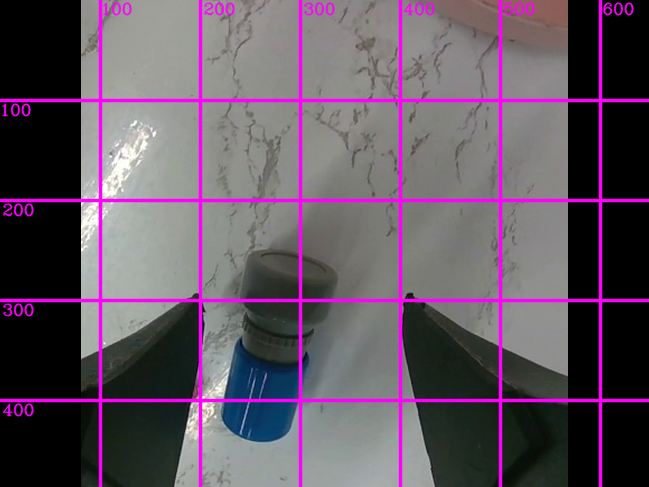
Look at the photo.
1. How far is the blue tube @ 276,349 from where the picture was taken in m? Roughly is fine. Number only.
0.15
